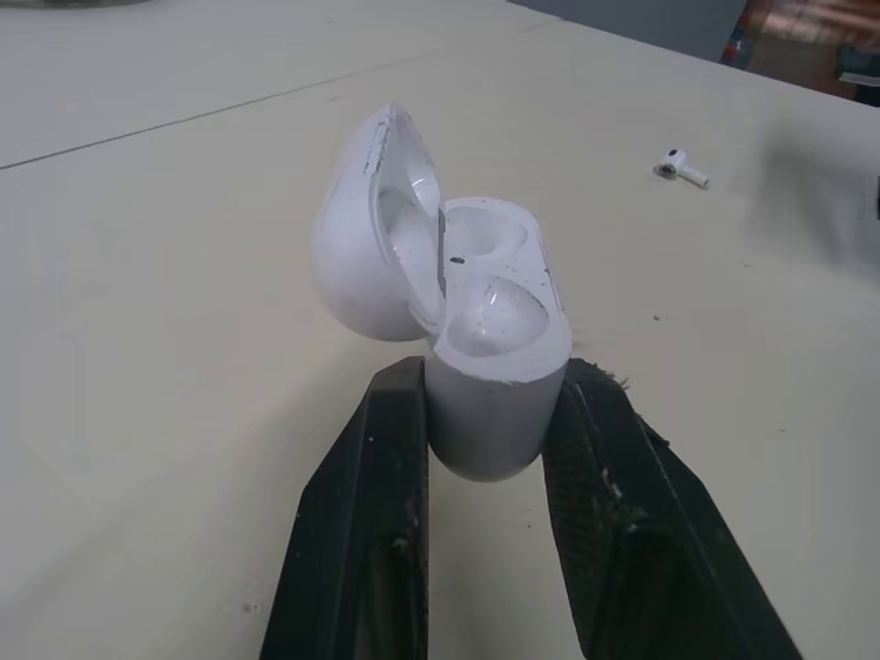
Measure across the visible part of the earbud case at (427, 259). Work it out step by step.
Physical span ≈ 5.1 cm
Endpoints: (346, 150), (548, 420)
Apparent span = sqrt((548 - 346)^2 + (420 - 150)^2) = 337 px
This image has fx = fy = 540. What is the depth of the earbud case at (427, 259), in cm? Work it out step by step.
Depth = focal length * physical span / apparent span = 540 * 5.1 / 337 = 8.2 cm
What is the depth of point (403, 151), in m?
0.095
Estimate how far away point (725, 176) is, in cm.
31.3
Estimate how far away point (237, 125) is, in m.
0.261
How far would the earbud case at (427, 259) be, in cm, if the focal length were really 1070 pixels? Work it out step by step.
Depth = focal length * physical span / apparent span = 1070 * 5.1 / 337 = 16.2 cm
